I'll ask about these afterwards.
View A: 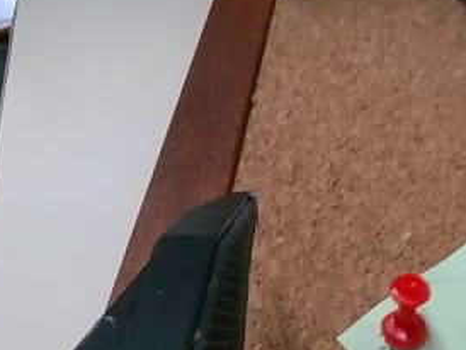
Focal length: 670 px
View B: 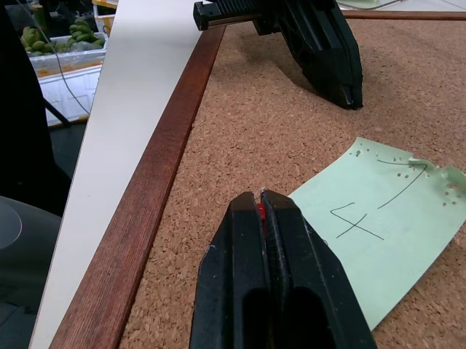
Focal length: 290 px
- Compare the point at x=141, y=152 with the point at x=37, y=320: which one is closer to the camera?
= point at x=37, y=320
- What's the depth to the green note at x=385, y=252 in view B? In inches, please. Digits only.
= 3.9
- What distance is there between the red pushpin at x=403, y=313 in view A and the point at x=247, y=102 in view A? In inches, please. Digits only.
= 2.8
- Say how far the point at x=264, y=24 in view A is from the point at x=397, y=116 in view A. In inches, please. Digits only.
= 2.0
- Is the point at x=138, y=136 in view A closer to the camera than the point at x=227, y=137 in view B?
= no
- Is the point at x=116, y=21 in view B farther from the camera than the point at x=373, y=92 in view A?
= yes
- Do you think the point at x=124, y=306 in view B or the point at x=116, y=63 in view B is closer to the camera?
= point at x=124, y=306 in view B
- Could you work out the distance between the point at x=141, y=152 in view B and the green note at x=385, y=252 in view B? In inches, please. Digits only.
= 4.5
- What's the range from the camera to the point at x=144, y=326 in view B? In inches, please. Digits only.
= 3.3
